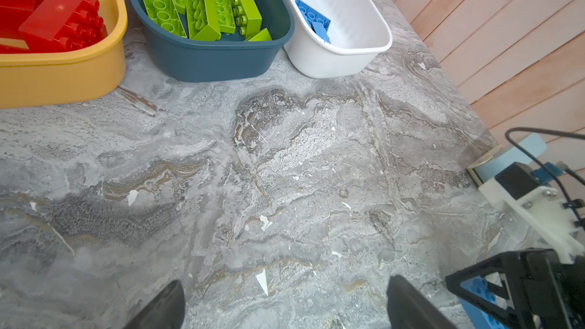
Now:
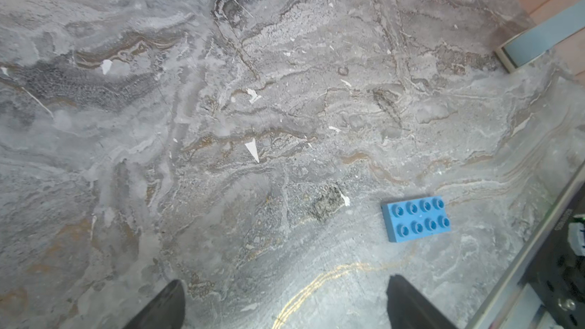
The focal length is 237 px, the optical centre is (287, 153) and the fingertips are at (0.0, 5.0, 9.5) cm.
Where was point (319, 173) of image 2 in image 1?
[323, 304]
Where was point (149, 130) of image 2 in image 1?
[166, 265]
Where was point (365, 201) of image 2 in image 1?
out of view
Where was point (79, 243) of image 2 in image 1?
out of view
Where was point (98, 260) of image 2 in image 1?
out of view
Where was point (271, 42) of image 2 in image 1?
[282, 167]
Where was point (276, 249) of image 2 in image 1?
out of view
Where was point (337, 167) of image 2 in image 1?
[339, 296]
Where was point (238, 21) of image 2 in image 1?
[255, 146]
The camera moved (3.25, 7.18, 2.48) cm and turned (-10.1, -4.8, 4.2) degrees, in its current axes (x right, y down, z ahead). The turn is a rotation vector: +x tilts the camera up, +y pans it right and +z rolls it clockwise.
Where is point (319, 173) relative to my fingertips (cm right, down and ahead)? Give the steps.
Match in image 1: (323, 304)
Lens distortion: small, but non-square pixels can throw off triangulation
Estimated depth ≈ 21.3 cm
Right of the camera ≈ 2.9 cm
Down from the camera ≈ 1.6 cm
From the fingertips = (right, down, depth) - fingertips = (2.9, 1.6, 21.3) - (0.0, 5.0, 9.5) = (2.9, -3.4, 11.8) cm
Between the fingers? no
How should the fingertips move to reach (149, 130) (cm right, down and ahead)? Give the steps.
Match in image 1: (166, 265)
Lens distortion: small, but non-square pixels can throw off triangulation
Estimated depth ≈ 18.4 cm
Right of the camera = (x - centre x) × depth / focal length = (149 - 287) × 18.4 / 237 = -10.7 cm
Down from the camera = (y - centre y) × depth / focal length = (130 - 153) × 18.4 / 237 = -1.8 cm
From the fingertips = (right, down, depth) - fingertips = (-10.7, -1.8, 18.4) - (0.0, 5.0, 9.5) = (-10.7, -6.8, 8.9) cm
Between the fingers? no
